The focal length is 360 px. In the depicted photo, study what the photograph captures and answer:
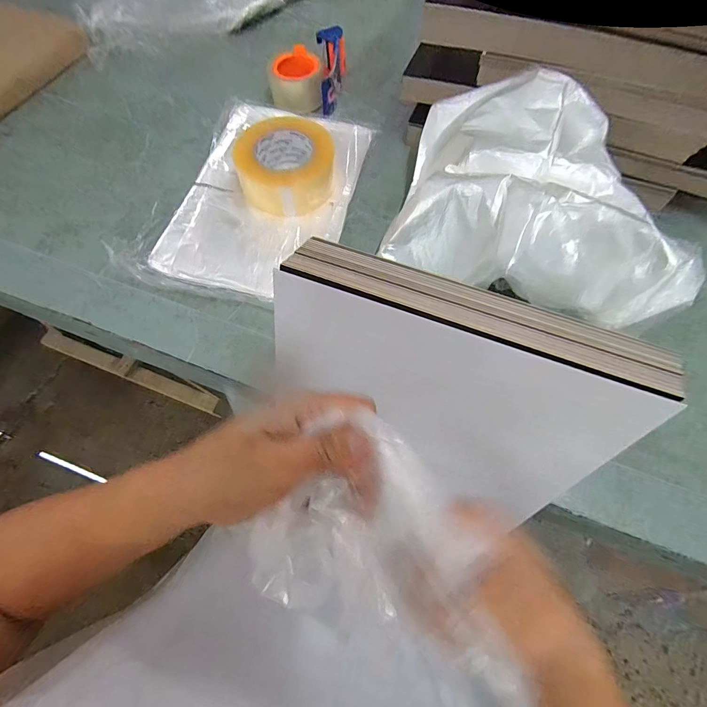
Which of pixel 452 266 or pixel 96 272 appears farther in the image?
pixel 96 272

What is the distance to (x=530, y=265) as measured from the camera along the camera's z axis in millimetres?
357

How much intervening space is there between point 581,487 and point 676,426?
0.436 feet

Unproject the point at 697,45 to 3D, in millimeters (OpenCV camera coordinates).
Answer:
(395, -353, 416)

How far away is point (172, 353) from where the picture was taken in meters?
0.435

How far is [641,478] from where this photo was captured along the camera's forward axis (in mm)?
370

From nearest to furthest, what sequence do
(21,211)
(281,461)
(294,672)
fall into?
(281,461) → (294,672) → (21,211)

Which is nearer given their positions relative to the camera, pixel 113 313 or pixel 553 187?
pixel 553 187

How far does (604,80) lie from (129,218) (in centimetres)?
67.6

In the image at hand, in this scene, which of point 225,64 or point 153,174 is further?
point 225,64

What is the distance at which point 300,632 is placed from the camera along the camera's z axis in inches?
11.05

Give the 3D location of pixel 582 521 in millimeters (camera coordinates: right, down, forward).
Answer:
(224, 165, 355)

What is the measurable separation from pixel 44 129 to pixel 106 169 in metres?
0.165

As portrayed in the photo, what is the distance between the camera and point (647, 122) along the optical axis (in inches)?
18.70

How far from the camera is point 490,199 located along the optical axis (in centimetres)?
37.2

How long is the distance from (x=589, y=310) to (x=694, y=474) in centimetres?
19.6

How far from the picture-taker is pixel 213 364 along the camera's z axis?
0.422 metres

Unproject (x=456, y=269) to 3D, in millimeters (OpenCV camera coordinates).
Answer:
(118, -96, 414)

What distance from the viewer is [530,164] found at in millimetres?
392

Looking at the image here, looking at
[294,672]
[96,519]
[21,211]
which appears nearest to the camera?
[96,519]

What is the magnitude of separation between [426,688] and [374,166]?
629 mm

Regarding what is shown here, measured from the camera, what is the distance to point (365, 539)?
0.173 meters

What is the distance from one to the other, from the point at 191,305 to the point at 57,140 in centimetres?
41.9
